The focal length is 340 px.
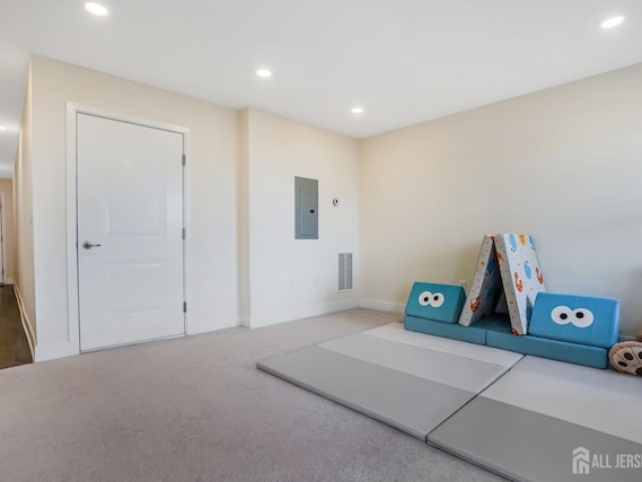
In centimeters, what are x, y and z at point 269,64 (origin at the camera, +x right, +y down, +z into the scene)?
(-45, -155, 305)

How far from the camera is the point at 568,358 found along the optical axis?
266cm

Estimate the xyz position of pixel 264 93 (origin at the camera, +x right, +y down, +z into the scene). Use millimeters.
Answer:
(-587, -1550, 3632)

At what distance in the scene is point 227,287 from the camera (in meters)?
4.02

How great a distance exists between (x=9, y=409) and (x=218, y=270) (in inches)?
81.7

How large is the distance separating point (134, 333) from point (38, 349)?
709mm

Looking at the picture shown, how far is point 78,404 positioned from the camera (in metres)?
2.15

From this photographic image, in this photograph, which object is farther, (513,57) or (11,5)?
(513,57)

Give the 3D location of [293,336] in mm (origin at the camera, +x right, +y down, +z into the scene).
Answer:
(-276, 994, 3574)

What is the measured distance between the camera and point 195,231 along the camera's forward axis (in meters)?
3.76

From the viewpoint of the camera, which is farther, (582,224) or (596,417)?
(582,224)

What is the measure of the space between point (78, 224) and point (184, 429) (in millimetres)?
2197

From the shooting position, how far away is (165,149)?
11.7ft

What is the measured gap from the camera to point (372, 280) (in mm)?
5124

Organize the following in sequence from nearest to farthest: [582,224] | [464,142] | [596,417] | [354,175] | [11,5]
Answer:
[596,417], [11,5], [582,224], [464,142], [354,175]

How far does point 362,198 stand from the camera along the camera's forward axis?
5.25 metres

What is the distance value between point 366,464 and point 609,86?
385 cm

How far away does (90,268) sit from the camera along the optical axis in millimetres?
3143

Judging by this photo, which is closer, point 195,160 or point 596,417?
point 596,417

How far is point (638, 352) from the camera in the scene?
2.33 m

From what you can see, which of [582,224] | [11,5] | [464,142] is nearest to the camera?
[11,5]

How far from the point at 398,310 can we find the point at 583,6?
3.65 metres

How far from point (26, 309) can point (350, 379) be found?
4136 millimetres
